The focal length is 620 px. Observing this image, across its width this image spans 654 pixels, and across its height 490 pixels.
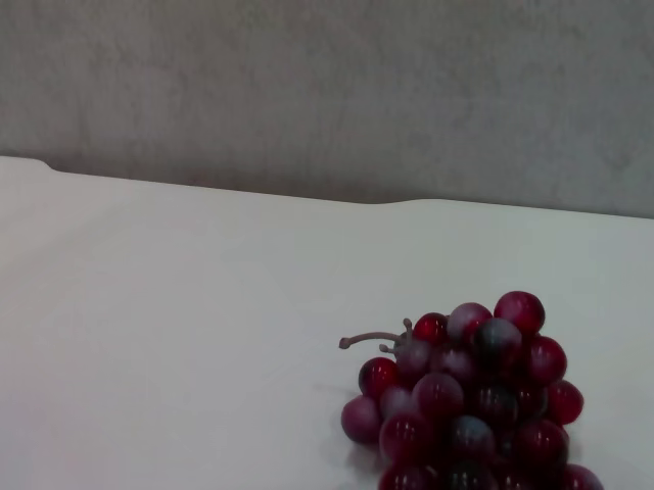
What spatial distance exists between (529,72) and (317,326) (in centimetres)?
24.0

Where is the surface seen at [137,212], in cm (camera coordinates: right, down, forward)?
(-16.3, -2.8, 51.6)

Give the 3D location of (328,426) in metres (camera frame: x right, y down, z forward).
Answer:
(-0.002, 0.083, 0.286)

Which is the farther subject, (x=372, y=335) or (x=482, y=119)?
(x=482, y=119)

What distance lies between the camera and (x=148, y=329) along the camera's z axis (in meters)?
0.362

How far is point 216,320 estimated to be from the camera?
36.8 cm

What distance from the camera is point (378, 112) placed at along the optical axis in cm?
49.2

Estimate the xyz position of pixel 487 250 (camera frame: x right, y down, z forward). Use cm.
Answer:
(10.7, 0.3, 43.1)

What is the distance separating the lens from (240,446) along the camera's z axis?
27.7 cm

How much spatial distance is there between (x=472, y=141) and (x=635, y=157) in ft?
0.376

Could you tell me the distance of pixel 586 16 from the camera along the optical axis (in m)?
0.412

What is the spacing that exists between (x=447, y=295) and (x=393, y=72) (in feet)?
0.617

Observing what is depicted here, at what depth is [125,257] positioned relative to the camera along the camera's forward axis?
1.461ft

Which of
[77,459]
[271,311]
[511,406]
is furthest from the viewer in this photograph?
[271,311]

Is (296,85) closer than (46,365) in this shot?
No

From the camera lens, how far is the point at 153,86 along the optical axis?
55.1cm

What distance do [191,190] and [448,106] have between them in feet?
0.776

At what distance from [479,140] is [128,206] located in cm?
29.5

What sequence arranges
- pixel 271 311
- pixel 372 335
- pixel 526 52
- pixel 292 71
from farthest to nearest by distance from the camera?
pixel 292 71 > pixel 526 52 > pixel 271 311 > pixel 372 335

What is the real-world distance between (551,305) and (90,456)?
25.9 centimetres

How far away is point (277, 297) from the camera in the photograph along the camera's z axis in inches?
15.27

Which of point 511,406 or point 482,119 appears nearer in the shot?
point 511,406

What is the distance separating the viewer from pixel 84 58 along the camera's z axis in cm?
56.5
